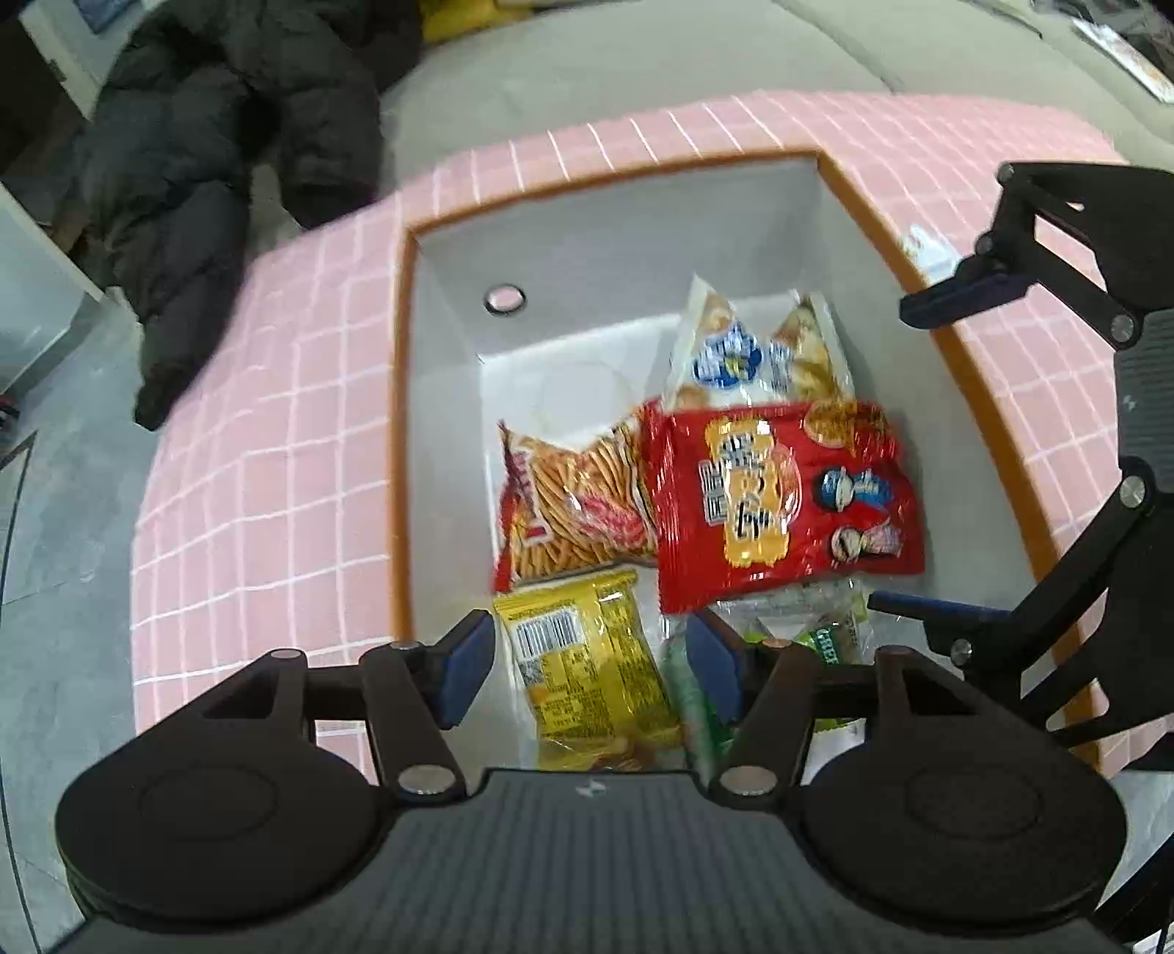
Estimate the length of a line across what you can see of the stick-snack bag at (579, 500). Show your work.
Physical size ≈ 7.2 cm
Edges: (498, 507), (647, 495)
Size in pixels = √((647 − 498)² + (507 − 495)²) = 149 px
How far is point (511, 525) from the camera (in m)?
0.255
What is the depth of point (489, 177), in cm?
42.0
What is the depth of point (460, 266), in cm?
26.2
